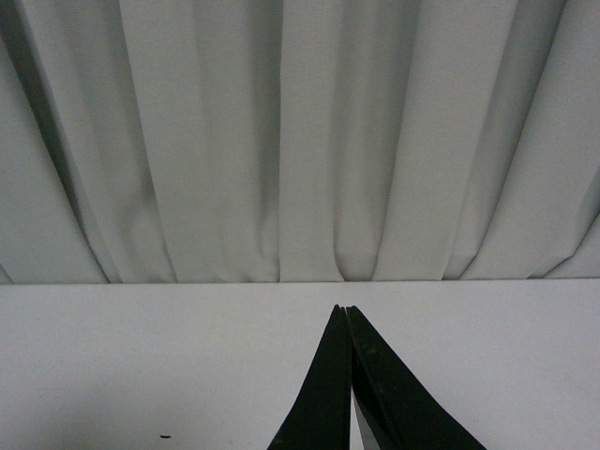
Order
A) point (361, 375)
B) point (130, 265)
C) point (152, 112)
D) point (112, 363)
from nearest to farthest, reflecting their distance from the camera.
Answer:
1. point (361, 375)
2. point (152, 112)
3. point (112, 363)
4. point (130, 265)

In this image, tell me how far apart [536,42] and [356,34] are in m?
0.176

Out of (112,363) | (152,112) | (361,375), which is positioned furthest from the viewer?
(112,363)

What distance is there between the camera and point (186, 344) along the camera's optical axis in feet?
1.448

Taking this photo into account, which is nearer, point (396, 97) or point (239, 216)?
point (396, 97)

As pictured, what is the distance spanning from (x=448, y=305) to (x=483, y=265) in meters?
0.078

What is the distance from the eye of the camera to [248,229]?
1.530 ft

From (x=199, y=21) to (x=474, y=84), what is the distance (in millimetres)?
260

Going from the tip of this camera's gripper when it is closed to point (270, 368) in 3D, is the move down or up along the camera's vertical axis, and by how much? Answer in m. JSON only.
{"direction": "down", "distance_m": 0.131}

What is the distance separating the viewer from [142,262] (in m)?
0.517

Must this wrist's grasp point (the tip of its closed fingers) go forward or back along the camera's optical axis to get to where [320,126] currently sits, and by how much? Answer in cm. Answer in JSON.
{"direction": "forward", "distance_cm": 27.3}

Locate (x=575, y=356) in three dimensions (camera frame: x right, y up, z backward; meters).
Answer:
(0.315, -0.146, -0.424)

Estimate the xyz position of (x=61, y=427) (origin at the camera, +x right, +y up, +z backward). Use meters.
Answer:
(-0.228, -0.189, -0.352)

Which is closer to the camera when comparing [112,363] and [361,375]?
[361,375]

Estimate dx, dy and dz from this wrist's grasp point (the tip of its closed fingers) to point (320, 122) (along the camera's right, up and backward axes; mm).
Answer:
(12, 129, -270)

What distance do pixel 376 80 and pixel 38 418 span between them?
1.555 feet

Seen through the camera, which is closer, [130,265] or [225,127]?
[225,127]

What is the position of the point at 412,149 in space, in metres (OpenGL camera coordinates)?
(0.119, 0.085, -0.394)

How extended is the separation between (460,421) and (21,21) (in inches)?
22.59

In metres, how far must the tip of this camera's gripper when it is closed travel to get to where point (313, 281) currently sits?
0.437

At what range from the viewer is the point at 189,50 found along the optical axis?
332mm

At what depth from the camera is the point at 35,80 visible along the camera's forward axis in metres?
0.390

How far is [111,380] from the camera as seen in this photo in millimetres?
400

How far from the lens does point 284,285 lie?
20.96 inches

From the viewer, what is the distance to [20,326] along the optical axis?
46.7cm

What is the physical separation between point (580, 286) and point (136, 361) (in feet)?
1.960

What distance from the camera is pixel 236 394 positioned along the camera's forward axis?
1.257 ft
